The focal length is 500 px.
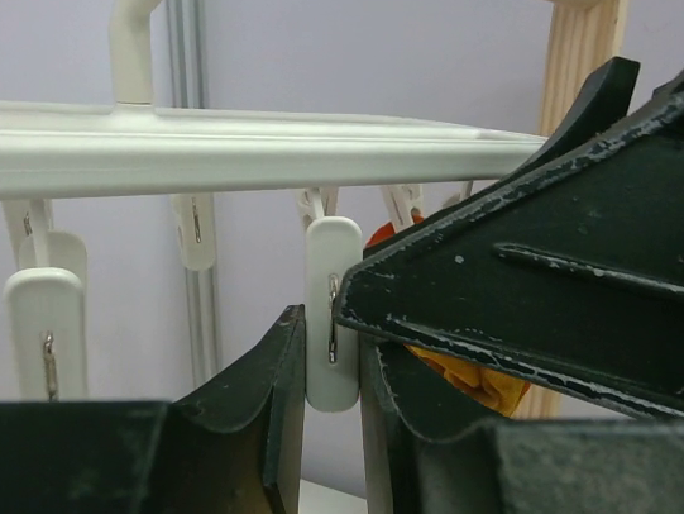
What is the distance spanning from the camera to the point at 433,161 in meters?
0.138

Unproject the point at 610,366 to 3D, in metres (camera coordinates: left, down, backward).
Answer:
(-0.056, 0.023, -0.103)

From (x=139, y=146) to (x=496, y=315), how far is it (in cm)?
8.2

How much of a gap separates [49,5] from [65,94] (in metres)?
0.080

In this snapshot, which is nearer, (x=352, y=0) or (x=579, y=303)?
(x=579, y=303)

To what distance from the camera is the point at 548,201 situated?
101mm

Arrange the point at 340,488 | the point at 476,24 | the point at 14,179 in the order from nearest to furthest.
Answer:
the point at 14,179, the point at 476,24, the point at 340,488

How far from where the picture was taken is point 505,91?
45.4 centimetres

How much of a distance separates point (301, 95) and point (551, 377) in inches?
19.05

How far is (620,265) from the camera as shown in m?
0.101

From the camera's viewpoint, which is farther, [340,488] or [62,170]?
[340,488]

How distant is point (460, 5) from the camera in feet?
1.484

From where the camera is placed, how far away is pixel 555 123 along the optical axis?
0.381 meters

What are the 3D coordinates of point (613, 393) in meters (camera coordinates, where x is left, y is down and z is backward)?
(-0.055, 0.027, -0.101)

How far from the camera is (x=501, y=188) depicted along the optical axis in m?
0.105

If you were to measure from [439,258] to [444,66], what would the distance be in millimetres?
416

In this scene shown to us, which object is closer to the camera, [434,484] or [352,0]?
[434,484]

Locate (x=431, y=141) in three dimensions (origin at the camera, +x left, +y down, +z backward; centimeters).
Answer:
(-2.5, -3.2, -13.8)

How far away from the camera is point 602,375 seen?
103 mm

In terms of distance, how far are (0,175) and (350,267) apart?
0.235ft

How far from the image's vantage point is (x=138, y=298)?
0.582 m

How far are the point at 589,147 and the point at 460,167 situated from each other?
44 mm

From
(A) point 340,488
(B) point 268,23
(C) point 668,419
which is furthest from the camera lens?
(A) point 340,488
